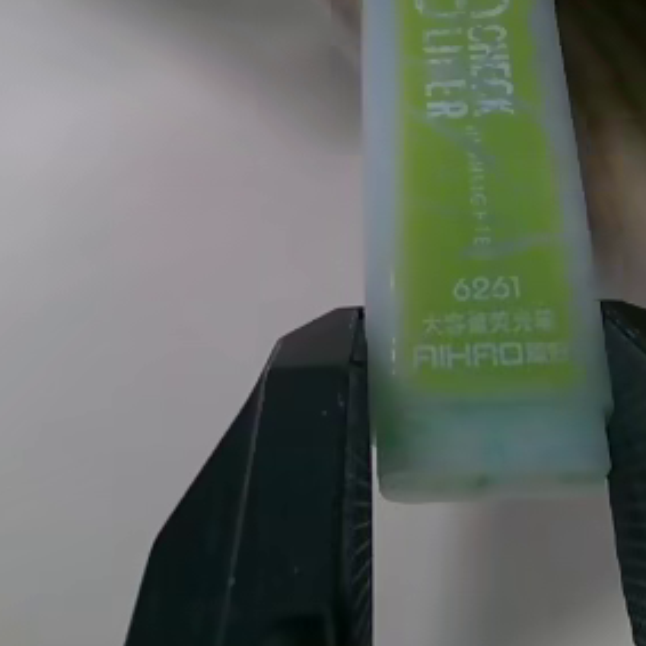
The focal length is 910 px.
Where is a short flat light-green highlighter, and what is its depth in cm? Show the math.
Pixel: (466, 174)
Endpoints: (365, 159), (577, 151)
Size in the image = √((577 − 365)² + (159 − 151)²) = 212 px
Real size ≈ 2.2 cm
Distance = focal length × real size ÷ size in the image = 910 × 2.2 ÷ 212 = 9.4 cm
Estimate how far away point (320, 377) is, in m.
0.08
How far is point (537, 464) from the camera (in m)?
0.08
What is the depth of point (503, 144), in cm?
9.3
